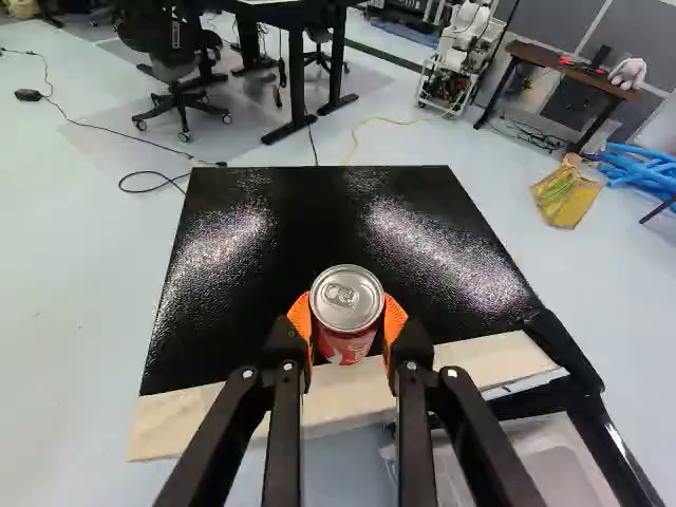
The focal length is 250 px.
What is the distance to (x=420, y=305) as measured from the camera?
316 mm

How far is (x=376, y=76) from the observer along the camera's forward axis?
2958 mm

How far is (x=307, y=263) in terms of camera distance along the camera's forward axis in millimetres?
333

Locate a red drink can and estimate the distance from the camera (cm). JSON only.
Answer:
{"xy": [348, 340], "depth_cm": 18.7}

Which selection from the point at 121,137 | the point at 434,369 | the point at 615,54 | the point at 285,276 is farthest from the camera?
the point at 615,54

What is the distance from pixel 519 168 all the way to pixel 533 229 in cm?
78.5

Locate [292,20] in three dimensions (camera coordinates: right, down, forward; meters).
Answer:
(-0.268, -1.180, 1.207)

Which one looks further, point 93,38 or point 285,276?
point 93,38

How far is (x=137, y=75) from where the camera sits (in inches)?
87.17

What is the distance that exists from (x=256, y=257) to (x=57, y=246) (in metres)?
1.481

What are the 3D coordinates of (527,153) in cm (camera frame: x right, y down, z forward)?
(171.6, -104.7, 238.7)

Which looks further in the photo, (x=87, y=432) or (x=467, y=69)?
(x=467, y=69)

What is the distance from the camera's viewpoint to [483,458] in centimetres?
8.8

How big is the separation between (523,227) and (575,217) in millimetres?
382

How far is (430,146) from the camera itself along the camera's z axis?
2.200m

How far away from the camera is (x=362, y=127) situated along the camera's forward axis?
2.218 m

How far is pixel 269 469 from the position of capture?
0.278ft

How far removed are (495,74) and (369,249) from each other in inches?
130.13
